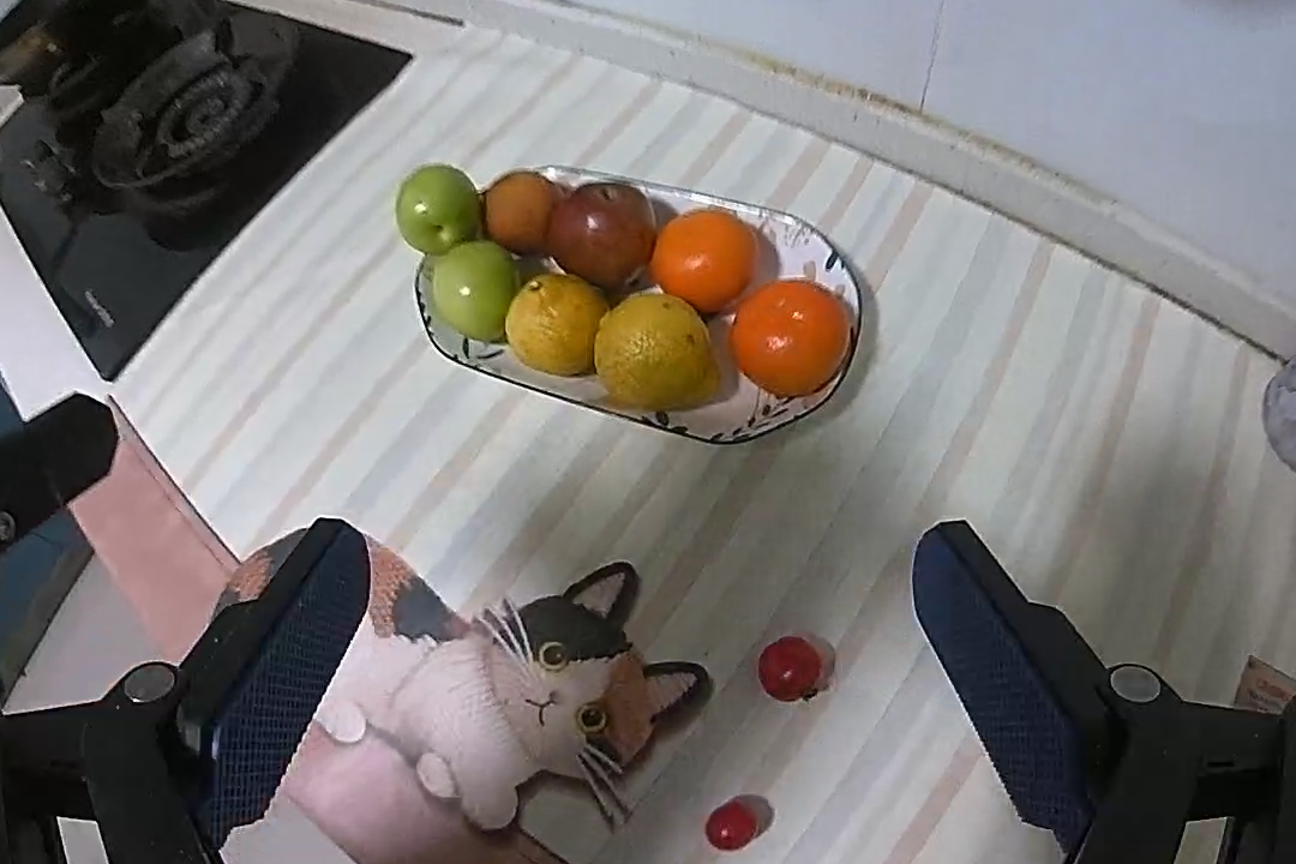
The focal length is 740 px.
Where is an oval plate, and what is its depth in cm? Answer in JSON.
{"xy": [799, 249], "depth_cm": 42.9}
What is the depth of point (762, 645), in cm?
33.6
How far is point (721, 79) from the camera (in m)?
0.513
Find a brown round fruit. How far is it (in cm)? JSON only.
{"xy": [520, 199], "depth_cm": 43.2}
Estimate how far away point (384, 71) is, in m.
0.611
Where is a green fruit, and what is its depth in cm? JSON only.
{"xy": [439, 210], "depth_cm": 41.8}
